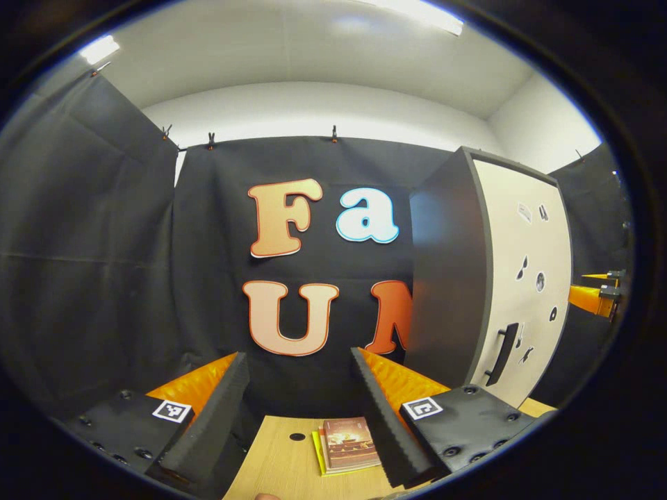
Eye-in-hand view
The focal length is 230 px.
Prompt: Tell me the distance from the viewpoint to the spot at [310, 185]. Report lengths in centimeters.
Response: Approximately 81.7 cm.

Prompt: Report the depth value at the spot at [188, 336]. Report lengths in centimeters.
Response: Approximately 60.9 cm.

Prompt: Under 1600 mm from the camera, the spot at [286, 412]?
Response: Yes.

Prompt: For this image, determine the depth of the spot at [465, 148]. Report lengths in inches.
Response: Approximately 12.8 in.

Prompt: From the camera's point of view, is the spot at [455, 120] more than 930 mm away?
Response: Yes.

